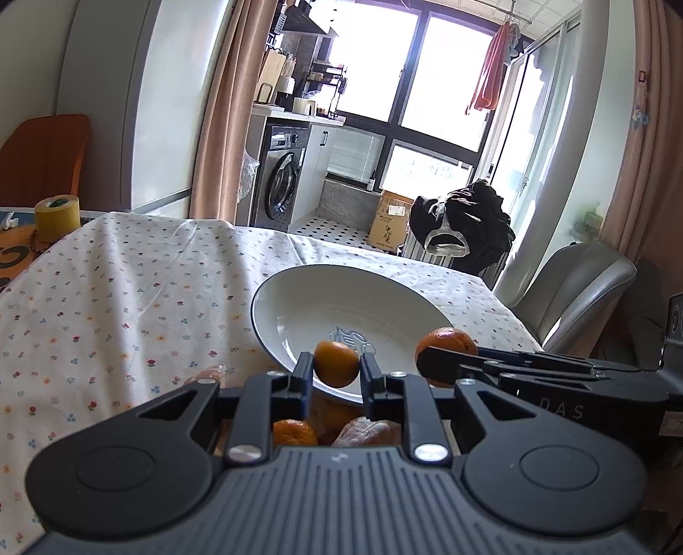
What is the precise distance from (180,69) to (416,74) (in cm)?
216.8

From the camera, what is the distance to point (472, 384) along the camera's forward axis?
0.089 metres

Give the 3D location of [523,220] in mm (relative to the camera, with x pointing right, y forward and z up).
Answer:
(889, 1322, 309)

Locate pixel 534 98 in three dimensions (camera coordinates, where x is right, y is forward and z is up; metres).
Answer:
(1.269, 1.503, 1.205)

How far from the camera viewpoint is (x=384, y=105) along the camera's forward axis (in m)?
2.436

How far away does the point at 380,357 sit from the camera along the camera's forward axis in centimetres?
29.9

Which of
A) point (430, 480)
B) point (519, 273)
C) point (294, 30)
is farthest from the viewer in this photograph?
point (294, 30)

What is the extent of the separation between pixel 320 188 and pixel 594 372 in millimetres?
2702

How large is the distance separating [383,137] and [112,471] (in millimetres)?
2856

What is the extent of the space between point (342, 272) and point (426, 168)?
8.412 feet

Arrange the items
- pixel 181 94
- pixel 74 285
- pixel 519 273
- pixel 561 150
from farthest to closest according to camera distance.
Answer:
pixel 519 273, pixel 561 150, pixel 181 94, pixel 74 285

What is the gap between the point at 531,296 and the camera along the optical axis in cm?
112.2

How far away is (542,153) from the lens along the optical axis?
1.207m

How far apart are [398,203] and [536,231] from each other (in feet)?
4.544

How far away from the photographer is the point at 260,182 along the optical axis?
1.578 meters

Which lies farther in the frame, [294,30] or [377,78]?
[377,78]

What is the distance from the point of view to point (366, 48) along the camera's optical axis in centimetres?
222.8

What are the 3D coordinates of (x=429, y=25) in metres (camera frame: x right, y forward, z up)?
(0.782, 1.958, 2.222)

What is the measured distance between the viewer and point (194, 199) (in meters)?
1.084

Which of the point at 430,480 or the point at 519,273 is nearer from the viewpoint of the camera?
the point at 430,480

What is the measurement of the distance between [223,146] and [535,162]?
1.415 m

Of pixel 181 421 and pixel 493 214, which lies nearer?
pixel 181 421

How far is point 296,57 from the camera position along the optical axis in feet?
7.430
